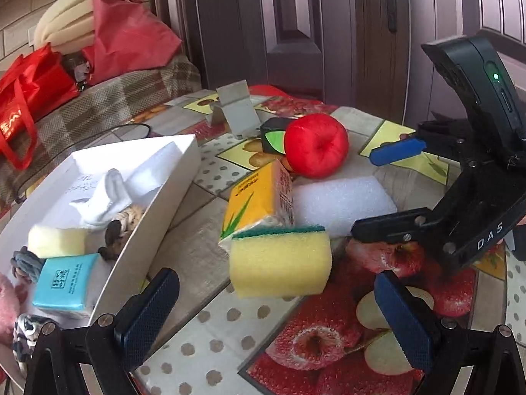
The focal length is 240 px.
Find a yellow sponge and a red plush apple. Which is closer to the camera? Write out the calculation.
Yellow sponge: pixel (272, 262), depth ≈ 12.7 cm
Red plush apple: pixel (316, 144), depth ≈ 21.7 cm
Comparison: 12.7 < 21.7
Answer: yellow sponge
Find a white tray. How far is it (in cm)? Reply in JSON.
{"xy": [125, 281], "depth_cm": 13.0}
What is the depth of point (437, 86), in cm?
41.6
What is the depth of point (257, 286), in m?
0.133
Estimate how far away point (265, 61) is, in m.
0.706
